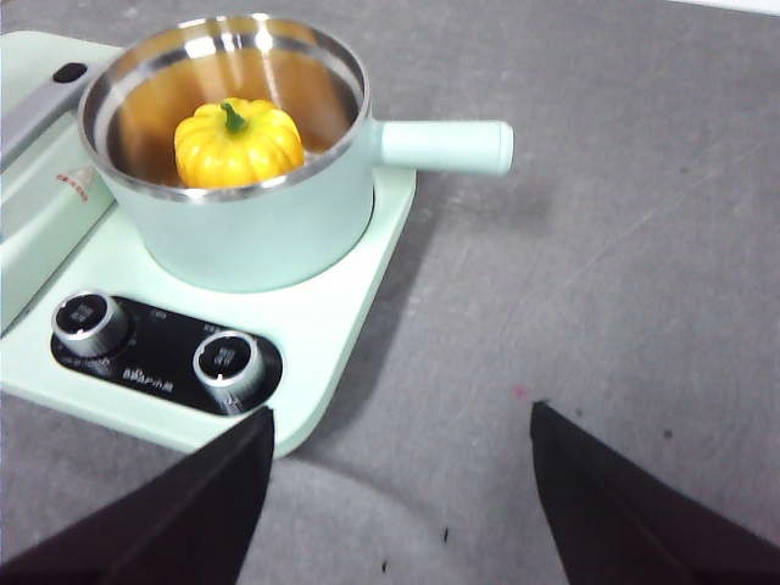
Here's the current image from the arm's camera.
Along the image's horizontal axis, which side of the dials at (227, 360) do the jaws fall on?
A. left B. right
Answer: B. right
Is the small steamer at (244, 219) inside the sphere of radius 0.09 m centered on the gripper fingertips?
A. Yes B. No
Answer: B. No
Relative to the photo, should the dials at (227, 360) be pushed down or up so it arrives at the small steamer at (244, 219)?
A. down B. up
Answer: B. up
